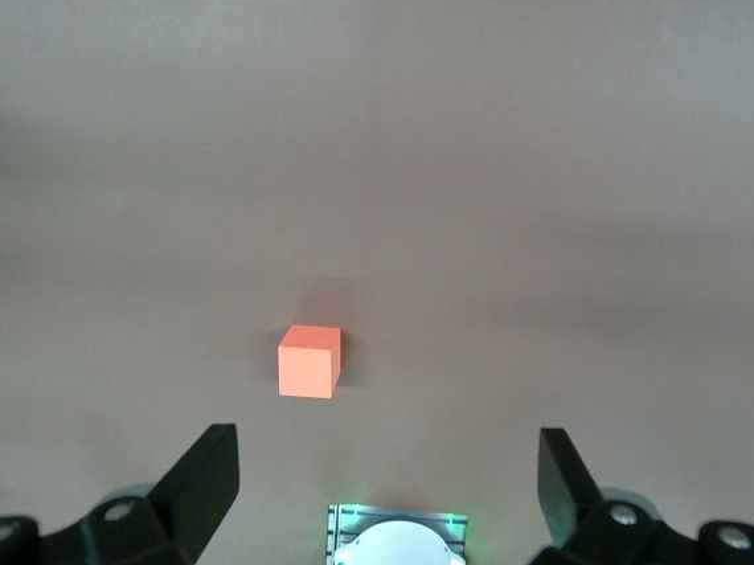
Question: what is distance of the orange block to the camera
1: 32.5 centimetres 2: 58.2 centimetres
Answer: 2

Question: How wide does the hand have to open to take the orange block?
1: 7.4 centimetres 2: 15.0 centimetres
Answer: 1

